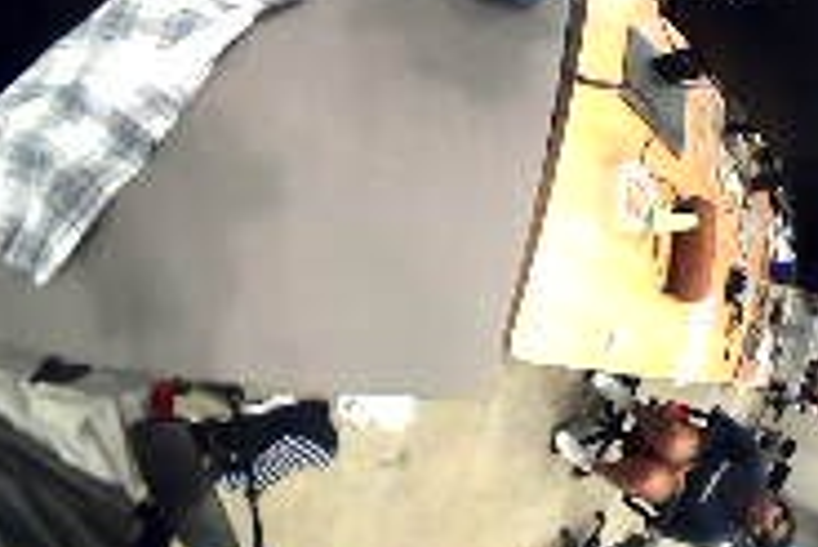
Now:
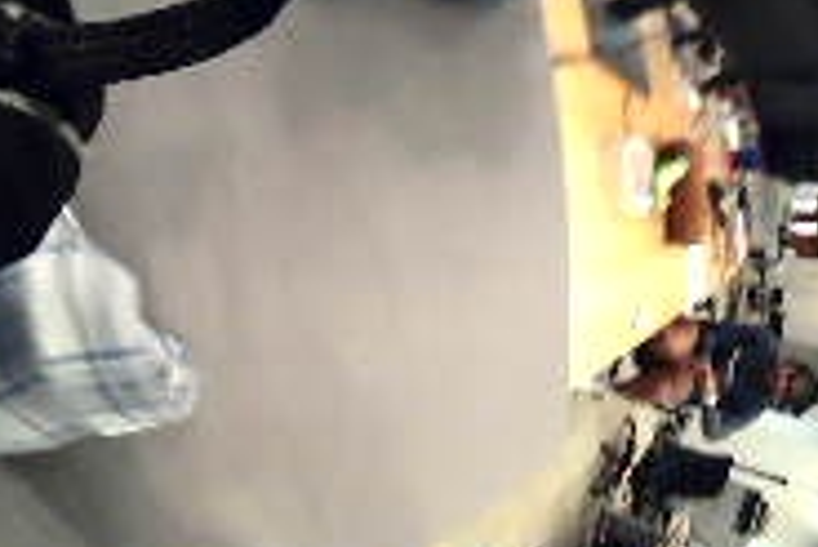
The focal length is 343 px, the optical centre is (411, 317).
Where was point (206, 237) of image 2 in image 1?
[285, 56]
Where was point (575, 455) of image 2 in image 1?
[533, 526]
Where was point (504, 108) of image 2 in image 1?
[502, 72]
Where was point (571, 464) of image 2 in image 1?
[525, 530]
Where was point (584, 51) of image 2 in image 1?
[615, 84]
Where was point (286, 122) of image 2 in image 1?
[353, 24]
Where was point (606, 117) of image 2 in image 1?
[617, 141]
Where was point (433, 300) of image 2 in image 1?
[402, 156]
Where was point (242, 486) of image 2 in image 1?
[220, 204]
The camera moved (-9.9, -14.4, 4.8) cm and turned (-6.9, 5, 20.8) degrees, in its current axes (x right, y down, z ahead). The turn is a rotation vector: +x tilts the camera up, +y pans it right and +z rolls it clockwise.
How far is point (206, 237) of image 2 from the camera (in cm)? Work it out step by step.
In image 1: (285, 56)
Lens distortion: too large to triangulate
Depth ≈ 13.7 cm
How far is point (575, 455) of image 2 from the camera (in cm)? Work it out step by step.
In image 1: (533, 526)
Lens distortion: too large to triangulate
Depth ≈ 189.5 cm
